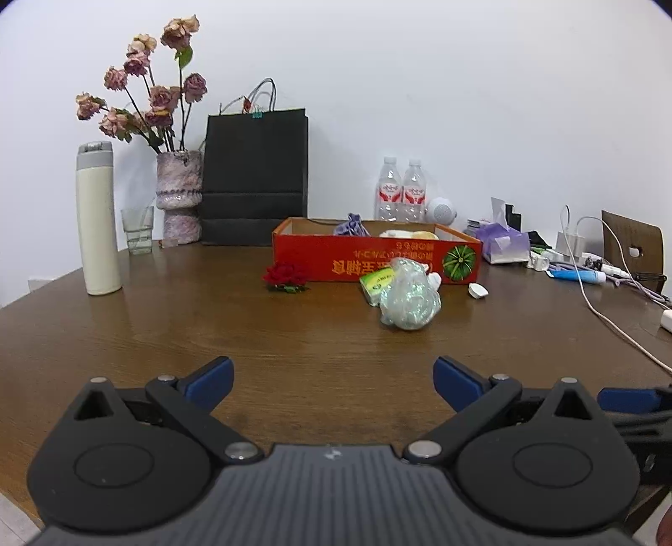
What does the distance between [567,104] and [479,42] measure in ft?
1.190

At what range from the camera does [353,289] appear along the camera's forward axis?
438 millimetres

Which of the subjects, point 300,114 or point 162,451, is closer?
point 162,451

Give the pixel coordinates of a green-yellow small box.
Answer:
[376, 286]

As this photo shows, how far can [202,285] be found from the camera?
429mm

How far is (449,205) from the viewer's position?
0.744m

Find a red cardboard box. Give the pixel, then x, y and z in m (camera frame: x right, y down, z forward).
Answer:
(349, 263), at (0.021, -0.027, 0.456)

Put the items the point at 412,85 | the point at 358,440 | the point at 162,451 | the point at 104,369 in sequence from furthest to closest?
the point at 412,85, the point at 104,369, the point at 358,440, the point at 162,451

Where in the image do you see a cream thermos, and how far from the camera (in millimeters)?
(98, 219), 343 millimeters

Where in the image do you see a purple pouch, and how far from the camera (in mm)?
(352,226), 543 mm

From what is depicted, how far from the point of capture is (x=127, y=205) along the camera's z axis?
796 millimetres

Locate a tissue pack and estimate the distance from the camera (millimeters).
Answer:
[504,244], 598 millimeters

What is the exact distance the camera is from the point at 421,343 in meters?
0.294

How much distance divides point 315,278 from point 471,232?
507mm

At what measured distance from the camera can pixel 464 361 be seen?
0.260 metres

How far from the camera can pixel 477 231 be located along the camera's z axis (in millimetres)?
713

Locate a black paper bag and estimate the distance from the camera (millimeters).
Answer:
[254,177], 675 millimeters

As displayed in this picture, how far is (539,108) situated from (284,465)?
107.6 centimetres

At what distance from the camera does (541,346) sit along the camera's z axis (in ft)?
0.912

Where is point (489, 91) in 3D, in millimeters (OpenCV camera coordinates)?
(445, -547, 698)

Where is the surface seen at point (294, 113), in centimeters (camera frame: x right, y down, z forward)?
(-9.1, -38.1, 63.5)

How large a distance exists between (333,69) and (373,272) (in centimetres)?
61.5

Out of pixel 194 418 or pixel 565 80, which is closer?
pixel 194 418
